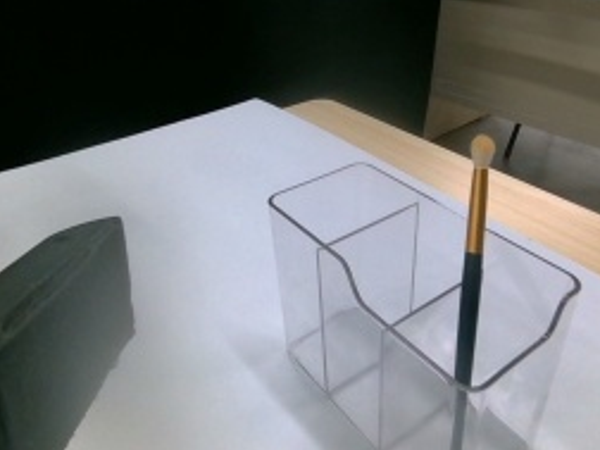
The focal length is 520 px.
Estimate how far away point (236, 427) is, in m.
0.25
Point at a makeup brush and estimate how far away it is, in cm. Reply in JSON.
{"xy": [484, 148], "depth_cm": 21.0}
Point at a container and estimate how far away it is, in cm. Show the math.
Pixel: (367, 239)
Endpoints: (276, 261), (541, 407)
Span in the image = sqrt((541 - 276)^2 + (407 - 261)^2) = 303 px
Real span ≈ 13.2 cm
Distance = focal length * real span / span in the image = 520 * 13.2 / 303 = 22.7 cm
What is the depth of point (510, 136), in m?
1.93
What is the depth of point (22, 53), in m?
0.94
